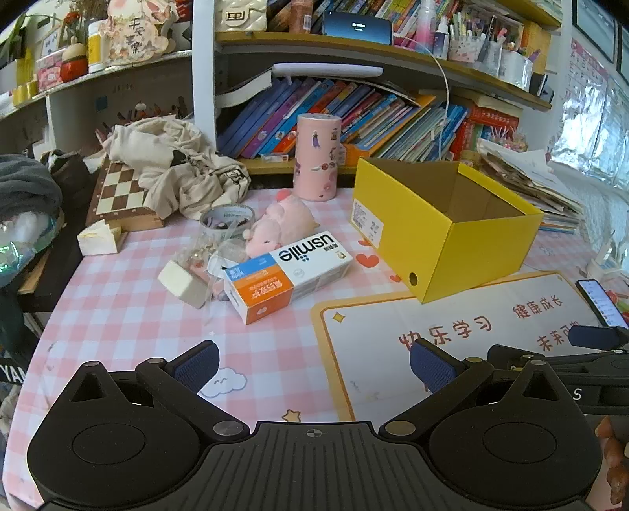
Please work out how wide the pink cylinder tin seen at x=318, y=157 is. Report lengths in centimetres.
about 7.7 centimetres
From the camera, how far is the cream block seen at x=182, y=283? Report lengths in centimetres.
about 29.8 centimetres
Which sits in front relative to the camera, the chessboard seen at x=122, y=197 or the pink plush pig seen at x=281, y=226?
the pink plush pig
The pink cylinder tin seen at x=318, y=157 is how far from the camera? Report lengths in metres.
about 0.509 metres
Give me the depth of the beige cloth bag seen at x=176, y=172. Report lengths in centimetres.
about 43.8 centimetres
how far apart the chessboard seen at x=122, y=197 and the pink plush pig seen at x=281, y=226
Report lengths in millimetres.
about 310 millimetres
